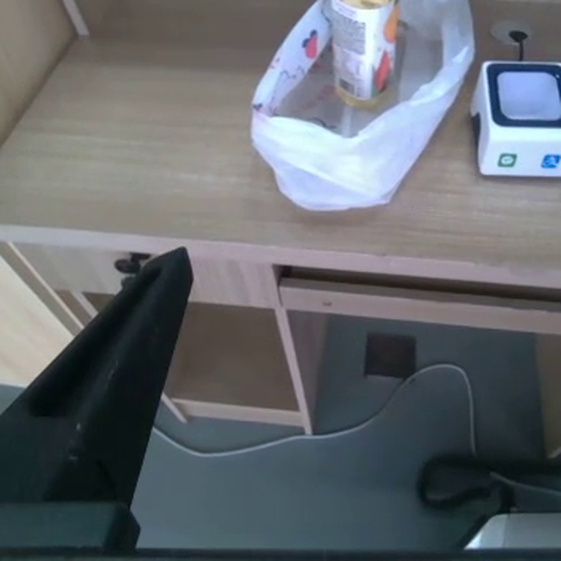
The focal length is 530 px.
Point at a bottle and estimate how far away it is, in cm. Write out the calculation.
Pixel: (372, 11)
Endpoints: (332, 49), (394, 49)
Span in the image = 394 − 332 = 62 px
Real span ≈ 6.8 cm
Depth = focal length × real span ÷ span in the image = 530 × 6.8 ÷ 62 = 58.1 cm
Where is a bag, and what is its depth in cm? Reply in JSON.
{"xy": [340, 150], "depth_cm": 47.4}
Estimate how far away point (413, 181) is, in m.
0.565
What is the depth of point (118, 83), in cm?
66.1
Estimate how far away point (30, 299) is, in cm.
75.7
